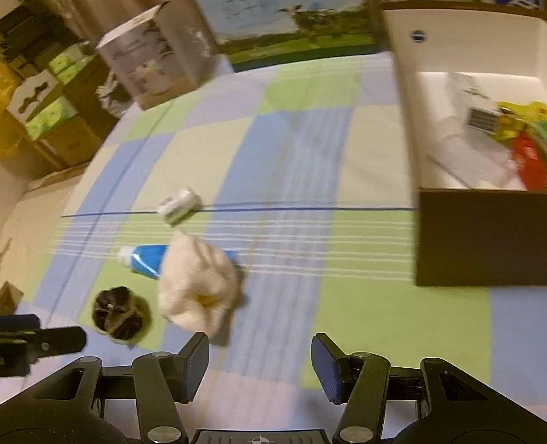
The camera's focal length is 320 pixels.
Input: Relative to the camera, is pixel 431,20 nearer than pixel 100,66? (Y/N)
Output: Y
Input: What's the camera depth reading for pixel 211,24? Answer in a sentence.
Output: From the viewpoint of this photo, pixel 211,24 is 50.5 cm away.
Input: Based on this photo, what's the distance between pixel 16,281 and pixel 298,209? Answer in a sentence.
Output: Pixel 16,281 and pixel 298,209 sit about 120.7 cm from each other.
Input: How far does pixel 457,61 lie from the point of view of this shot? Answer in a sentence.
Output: From the viewpoint of this photo, pixel 457,61 is 38.0 cm away.
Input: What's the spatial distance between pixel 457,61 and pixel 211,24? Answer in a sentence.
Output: Pixel 457,61 and pixel 211,24 sit about 40.8 cm from each other.
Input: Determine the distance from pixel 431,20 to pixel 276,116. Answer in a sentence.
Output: The segment joining pixel 431,20 and pixel 276,116 has a length of 26.6 cm.
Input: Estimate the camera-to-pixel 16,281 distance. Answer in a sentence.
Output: Measured from the camera, pixel 16,281 is 96.3 cm away.
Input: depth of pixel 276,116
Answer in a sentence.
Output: From the viewpoint of this photo, pixel 276,116 is 45.5 cm away.
